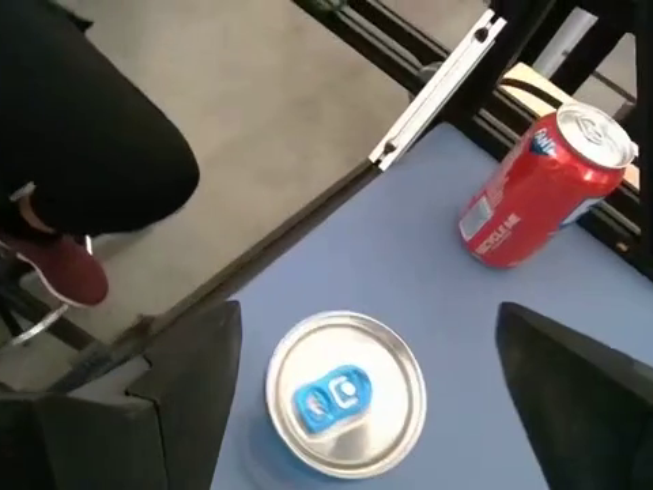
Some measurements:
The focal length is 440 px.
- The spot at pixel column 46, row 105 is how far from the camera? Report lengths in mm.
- 492 millimetres
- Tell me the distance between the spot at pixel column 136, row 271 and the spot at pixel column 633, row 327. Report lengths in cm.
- 102.4 centimetres
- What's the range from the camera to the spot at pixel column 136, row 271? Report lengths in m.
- 1.083 metres
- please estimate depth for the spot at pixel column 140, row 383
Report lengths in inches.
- 2.6 inches
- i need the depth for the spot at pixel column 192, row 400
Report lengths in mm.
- 74 millimetres
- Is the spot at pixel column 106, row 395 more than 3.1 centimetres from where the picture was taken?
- Yes
